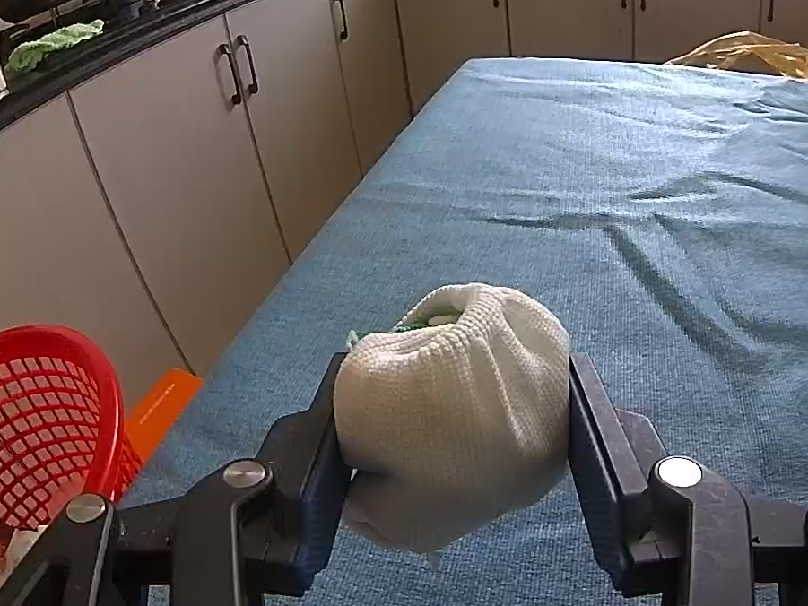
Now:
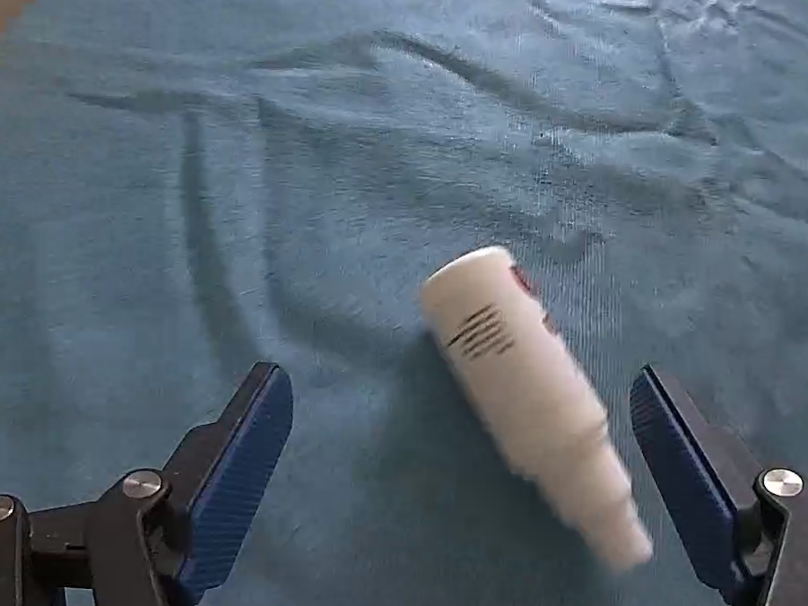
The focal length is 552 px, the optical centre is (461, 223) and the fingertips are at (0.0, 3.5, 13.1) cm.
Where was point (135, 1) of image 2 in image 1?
[493, 161]
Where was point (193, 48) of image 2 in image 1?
[571, 188]
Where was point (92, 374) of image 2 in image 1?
[619, 385]
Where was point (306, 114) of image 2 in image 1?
[694, 220]
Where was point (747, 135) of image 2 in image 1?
out of view
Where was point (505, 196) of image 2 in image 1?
out of view
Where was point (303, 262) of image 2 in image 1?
[743, 299]
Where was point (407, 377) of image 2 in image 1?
out of view
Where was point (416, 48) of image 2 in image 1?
[734, 179]
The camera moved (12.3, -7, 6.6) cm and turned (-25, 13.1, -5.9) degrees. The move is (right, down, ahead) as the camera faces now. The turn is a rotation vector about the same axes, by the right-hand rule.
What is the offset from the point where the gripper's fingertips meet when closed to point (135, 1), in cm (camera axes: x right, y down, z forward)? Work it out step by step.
Match in image 1: (493, 161)
Lens distortion: too large to triangulate
Depth by eye ≈ 22.6 cm
Right of the camera ≈ -16.4 cm
Down from the camera ≈ -11.2 cm
Offset = (right, down, depth) − fingertips = (-16.4, -11.2, 22.6) − (0.0, 3.5, 13.1) = (-16.4, -14.7, 9.5) cm
Between the fingers? no
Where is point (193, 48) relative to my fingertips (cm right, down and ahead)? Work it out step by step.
Match in image 1: (571, 188)
Lens distortion: too large to triangulate
Depth by eye ≈ 21.3 cm
Right of the camera ≈ -11.8 cm
Down from the camera ≈ -7.7 cm
Offset = (right, down, depth) − fingertips = (-11.8, -7.7, 21.3) − (0.0, 3.5, 13.1) = (-11.8, -11.2, 8.2) cm
Between the fingers? no
